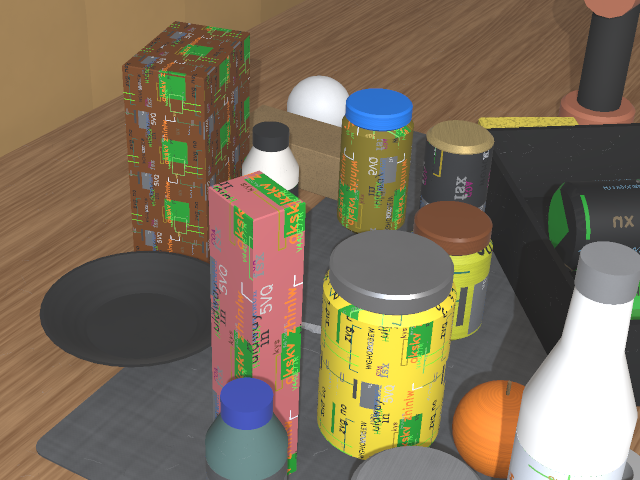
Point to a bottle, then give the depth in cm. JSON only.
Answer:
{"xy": [584, 379], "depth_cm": 53.8}

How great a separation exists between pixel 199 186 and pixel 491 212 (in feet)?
0.86

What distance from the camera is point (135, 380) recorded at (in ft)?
2.56

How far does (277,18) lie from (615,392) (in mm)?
959

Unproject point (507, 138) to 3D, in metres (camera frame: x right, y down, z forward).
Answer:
(0.171, -0.093, 0.985)

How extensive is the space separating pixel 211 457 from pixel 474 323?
11.30 inches

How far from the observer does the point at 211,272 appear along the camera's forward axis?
64.1 cm

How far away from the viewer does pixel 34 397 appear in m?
0.77

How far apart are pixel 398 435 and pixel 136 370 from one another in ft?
0.69

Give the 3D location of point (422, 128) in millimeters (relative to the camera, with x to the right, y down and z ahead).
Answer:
(109, -119, 1149)

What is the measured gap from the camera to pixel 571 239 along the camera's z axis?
0.89 metres

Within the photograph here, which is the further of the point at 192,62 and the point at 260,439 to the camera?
the point at 192,62

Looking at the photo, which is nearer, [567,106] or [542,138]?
[542,138]

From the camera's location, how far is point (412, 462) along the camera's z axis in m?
0.67

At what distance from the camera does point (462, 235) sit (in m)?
0.79

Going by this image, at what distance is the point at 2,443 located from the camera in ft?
2.38

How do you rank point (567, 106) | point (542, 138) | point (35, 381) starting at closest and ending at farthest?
point (35, 381)
point (542, 138)
point (567, 106)

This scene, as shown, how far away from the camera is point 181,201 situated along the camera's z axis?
87.8 cm
